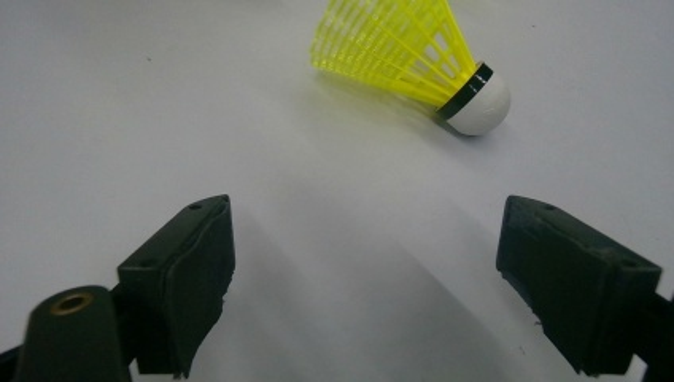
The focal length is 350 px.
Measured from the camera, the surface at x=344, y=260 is 11.6 centimetres away.
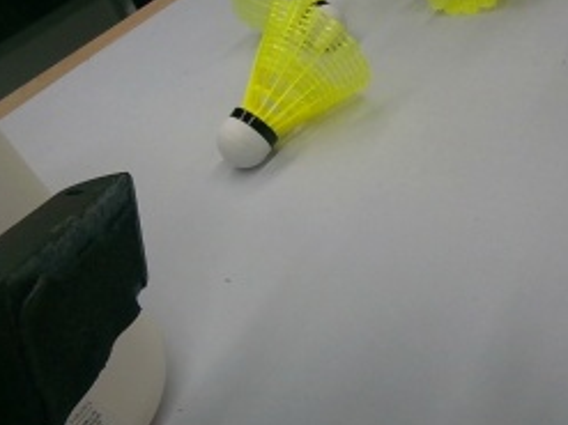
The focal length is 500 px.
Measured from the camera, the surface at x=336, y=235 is 20.7 centimetres away.
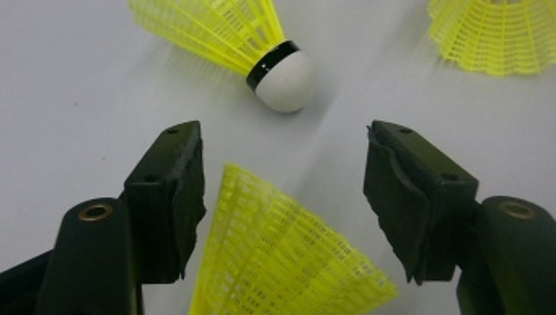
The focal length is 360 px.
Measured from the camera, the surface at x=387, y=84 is 16.4 centimetres away.
